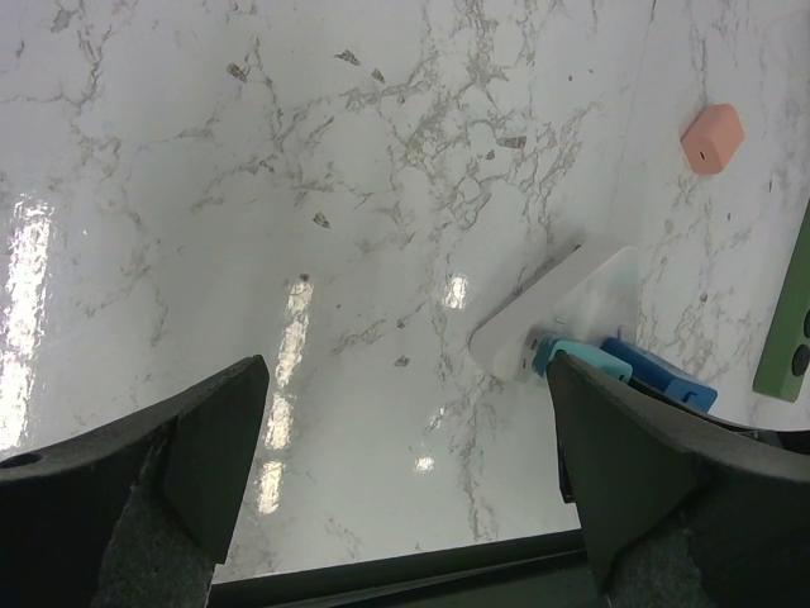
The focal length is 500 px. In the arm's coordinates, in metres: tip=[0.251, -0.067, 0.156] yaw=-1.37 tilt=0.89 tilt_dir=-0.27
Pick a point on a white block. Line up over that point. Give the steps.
White block: at (557, 310)
Spot straight below the gripper: (280, 312)
Gap right in the image ≈ 0.173 m
Gap up in the image ≈ -0.006 m
Image right, in the arm's axes = (cos(yaw), sin(yaw)) = (cos(-1.37), sin(-1.37)) = (0.199, -0.980)
Image up, in the arm's axes = (-sin(yaw), cos(yaw)) = (0.980, 0.199)
Move = gap right · image right + gap up · image up = 0.173 · (0.199, -0.980) + (-0.006) · (0.980, 0.199) = (0.029, -0.171) m
Goal = tip + move = (0.251, -0.067) + (0.029, -0.171) = (0.280, -0.238) m
Length of the move = √(0.029² + (-0.171)²) = 0.173 m
Lined up before moving (within 0.02 m)? 0.173 ≥ 0.02, so no
